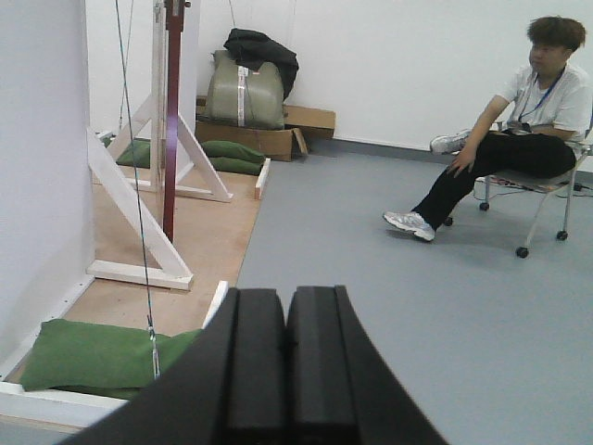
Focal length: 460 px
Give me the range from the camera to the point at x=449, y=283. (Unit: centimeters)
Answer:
210.6
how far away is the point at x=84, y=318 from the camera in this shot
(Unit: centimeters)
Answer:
151.6
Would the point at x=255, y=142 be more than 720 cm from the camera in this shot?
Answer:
No.
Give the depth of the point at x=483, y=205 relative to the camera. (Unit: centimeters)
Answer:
315.8
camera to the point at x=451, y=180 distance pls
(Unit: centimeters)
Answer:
246.0
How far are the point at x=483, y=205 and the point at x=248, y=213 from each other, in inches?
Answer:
66.0
